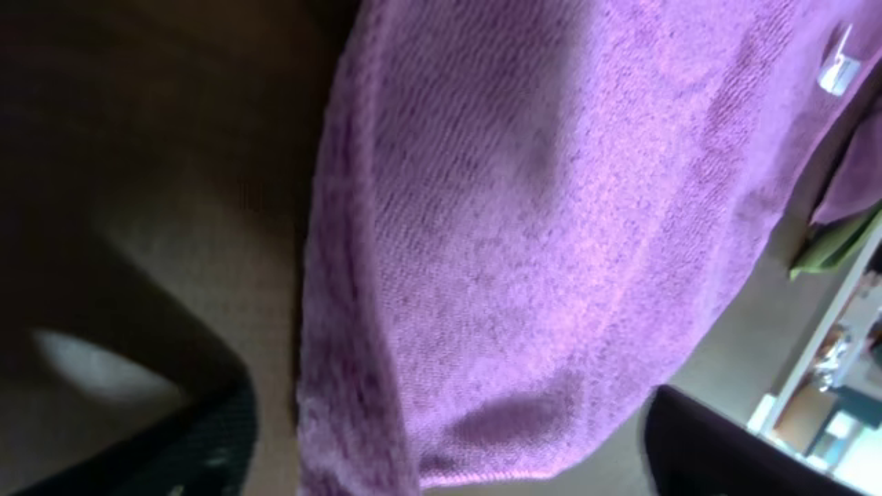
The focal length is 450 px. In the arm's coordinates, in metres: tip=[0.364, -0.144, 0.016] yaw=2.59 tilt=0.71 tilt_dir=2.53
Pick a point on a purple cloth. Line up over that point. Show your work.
Purple cloth: at (571, 139)
Going straight down, the gripper lands at: (372, 343)
Gap right in the image: about 0.069 m
Gap up in the image: about 0.041 m
Image right, in the arm's axes = (cos(yaw), sin(yaw)) = (cos(2.59), sin(2.59)) = (-0.852, 0.524)
Image up, in the arm's axes = (-sin(yaw), cos(yaw)) = (-0.524, -0.852)
Move = gap right * image right + gap up * image up = 0.069 * (-0.852, 0.524) + 0.041 * (-0.524, -0.852) = (-0.080, 0.001) m
New position = tip + move = (0.364, -0.144) + (-0.080, 0.001) = (0.284, -0.143) m
Distance to move = sqrt((-0.080)^2 + 0.001^2) = 0.080 m
Lined up to begin with (within 0.02 m)? 0.080 >= 0.02, so no
